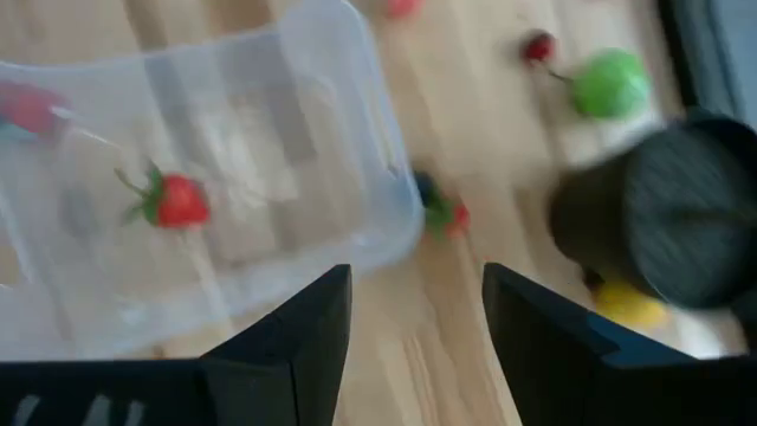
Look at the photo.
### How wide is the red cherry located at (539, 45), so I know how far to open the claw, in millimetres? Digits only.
24

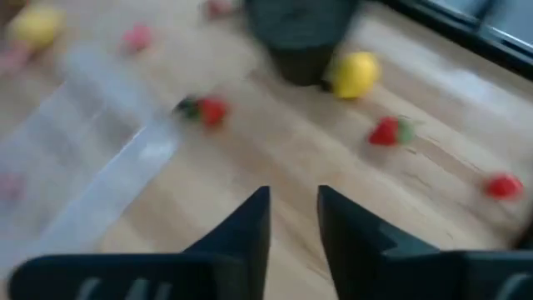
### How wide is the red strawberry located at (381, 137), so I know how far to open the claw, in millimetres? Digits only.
23

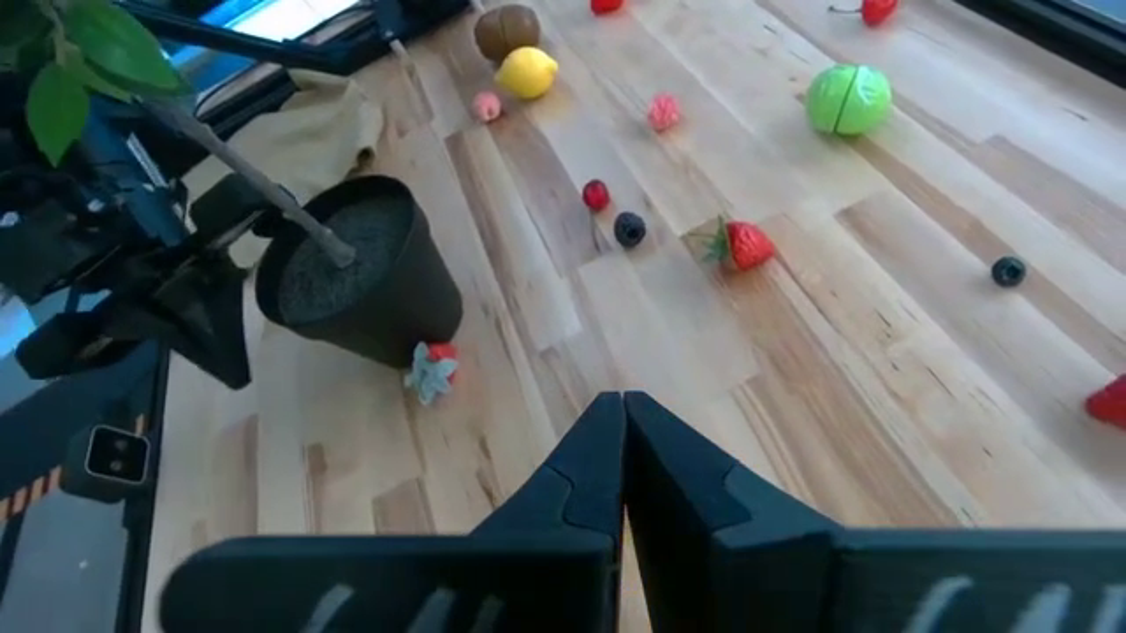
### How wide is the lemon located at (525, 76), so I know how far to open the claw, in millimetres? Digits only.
46

